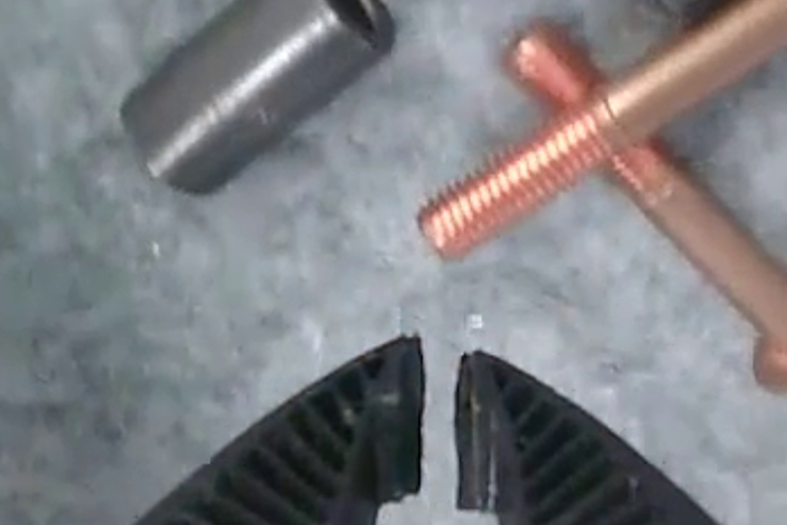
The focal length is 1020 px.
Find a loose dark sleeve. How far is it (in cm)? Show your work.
Pixel: (256, 64)
Edge pixels: (210, 19), (297, 123)
Size in the image = sqrt((297 - 210)**2 + (123 - 19)**2) = 136 px
Real size ~ 1.7 cm
Depth = focal length * real size / size in the image = 1020 * 1.7 / 136 = 12.8 cm
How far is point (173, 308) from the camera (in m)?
0.163
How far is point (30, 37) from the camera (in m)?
0.140
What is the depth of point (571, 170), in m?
0.138
